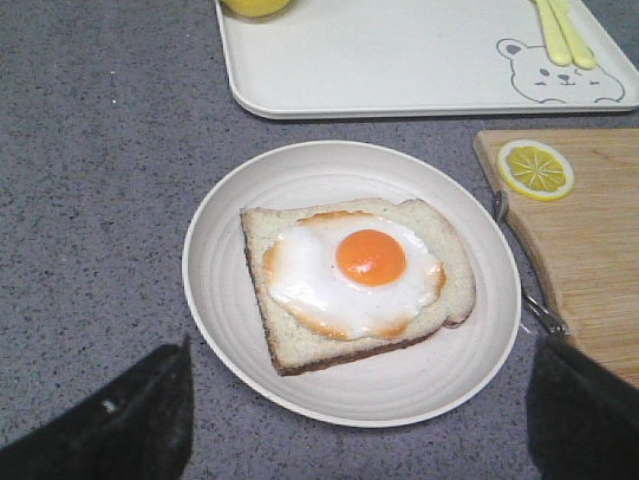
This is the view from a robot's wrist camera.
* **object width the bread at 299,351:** 13.4 centimeters
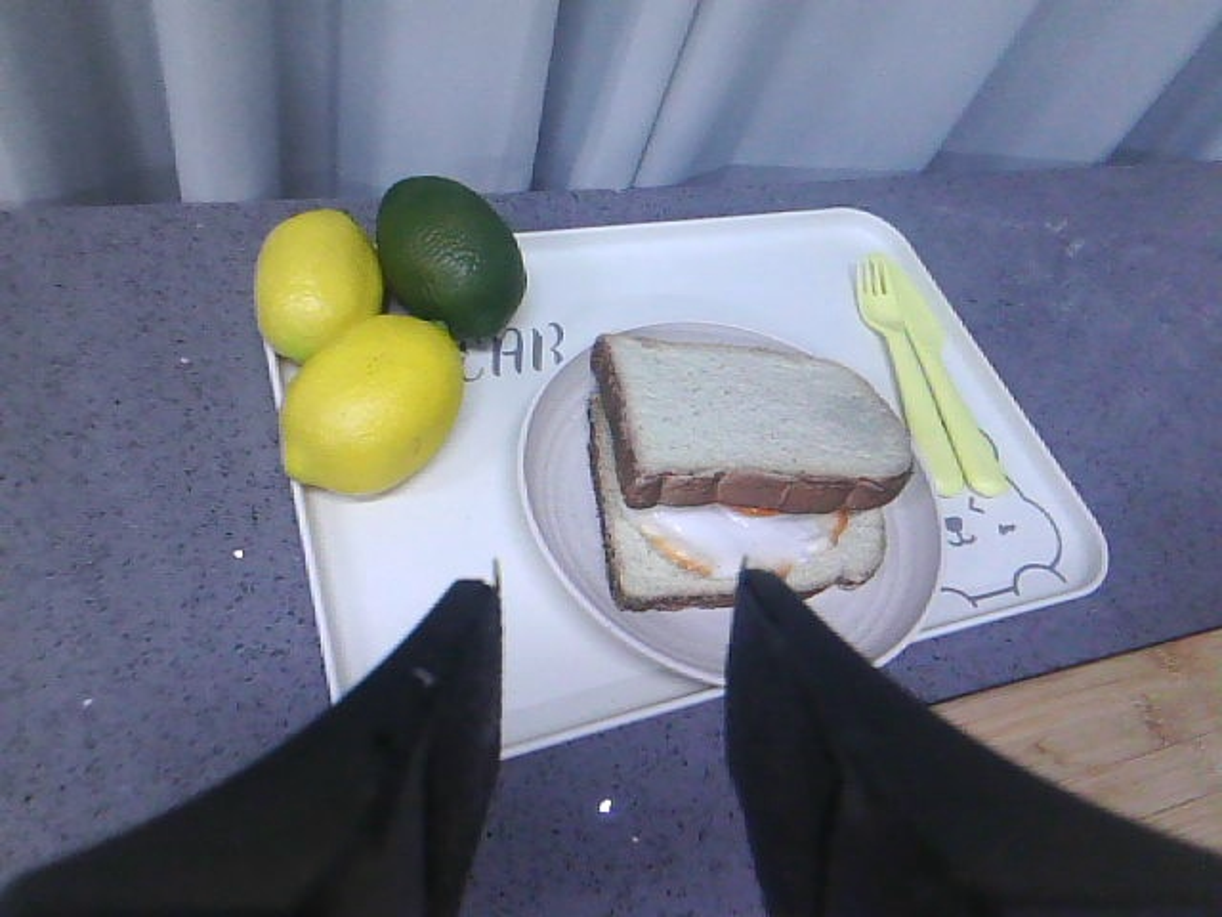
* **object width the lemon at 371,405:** 6.6 centimeters
